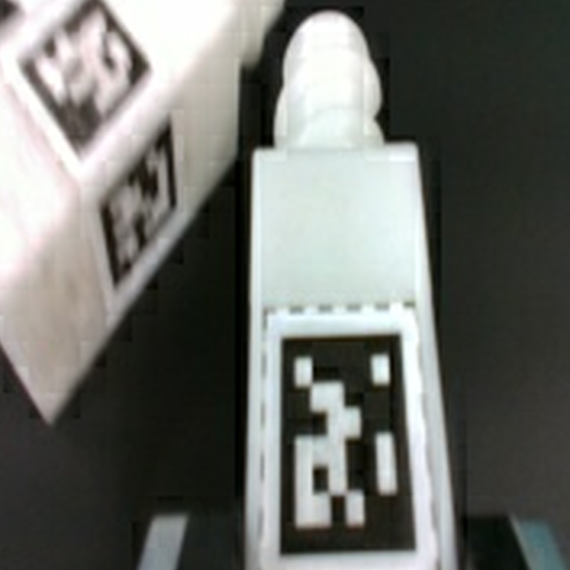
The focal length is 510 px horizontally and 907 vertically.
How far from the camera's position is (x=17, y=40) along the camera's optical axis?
0.366 ft

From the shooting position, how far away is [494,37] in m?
0.18

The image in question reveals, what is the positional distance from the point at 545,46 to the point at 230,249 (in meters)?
0.12

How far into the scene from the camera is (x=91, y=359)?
125 millimetres

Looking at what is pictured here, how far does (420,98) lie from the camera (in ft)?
0.54

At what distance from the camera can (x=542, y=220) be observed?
0.15 m

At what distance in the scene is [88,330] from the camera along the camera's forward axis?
11.9 cm

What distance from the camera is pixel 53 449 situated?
0.12m

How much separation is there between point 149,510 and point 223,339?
0.095ft

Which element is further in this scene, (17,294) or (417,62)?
(417,62)

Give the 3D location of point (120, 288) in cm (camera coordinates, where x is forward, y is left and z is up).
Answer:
(12.4, 3.9, 0.0)

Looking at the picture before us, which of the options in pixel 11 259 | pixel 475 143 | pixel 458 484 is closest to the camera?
pixel 11 259

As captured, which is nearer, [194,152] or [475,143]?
[194,152]

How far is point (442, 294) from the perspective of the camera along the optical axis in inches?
5.62

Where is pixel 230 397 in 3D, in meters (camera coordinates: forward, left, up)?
(0.127, 0.013, -0.016)

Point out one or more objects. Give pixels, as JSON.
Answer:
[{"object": "white leg", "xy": [339, 317]}]

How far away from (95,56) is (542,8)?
157 millimetres
